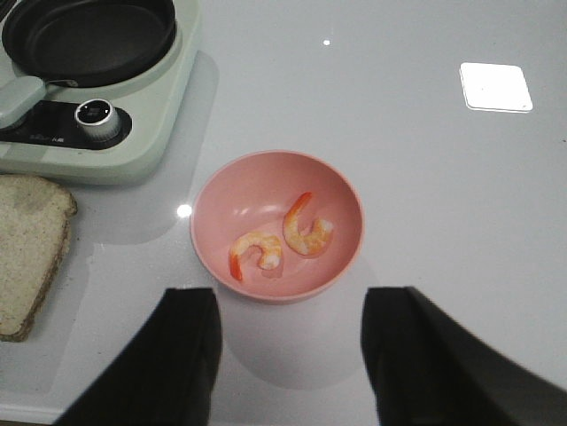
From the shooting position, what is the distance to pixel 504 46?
528 millimetres

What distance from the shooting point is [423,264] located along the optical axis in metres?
0.366

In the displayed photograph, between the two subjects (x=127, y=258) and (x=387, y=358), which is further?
(x=127, y=258)

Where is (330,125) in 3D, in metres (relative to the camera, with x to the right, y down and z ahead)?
(0.046, -0.082, 0.454)

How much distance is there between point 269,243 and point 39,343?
190 millimetres

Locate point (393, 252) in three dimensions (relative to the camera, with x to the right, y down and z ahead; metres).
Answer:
(0.092, 0.042, 0.372)

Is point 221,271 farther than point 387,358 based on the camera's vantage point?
Yes

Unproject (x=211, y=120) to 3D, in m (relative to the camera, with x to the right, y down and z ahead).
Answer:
(-0.080, -0.088, 0.457)

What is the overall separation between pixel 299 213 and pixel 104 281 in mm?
171

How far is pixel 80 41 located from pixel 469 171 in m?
0.406

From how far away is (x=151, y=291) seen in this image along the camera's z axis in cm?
35.4

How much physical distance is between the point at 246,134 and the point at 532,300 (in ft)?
0.973

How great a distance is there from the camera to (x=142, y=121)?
1.239 feet

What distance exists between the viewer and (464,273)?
361 mm

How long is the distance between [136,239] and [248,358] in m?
0.144

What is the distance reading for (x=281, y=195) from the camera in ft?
1.247

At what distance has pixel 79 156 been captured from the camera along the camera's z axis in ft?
1.172

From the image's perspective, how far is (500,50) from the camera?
0.524m

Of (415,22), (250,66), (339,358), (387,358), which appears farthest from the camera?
(415,22)

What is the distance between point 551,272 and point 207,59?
0.412m

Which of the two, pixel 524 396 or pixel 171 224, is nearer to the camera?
pixel 524 396

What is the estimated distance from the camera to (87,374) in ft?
1.044

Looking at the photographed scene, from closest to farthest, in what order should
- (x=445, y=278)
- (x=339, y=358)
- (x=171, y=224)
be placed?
(x=339, y=358), (x=445, y=278), (x=171, y=224)
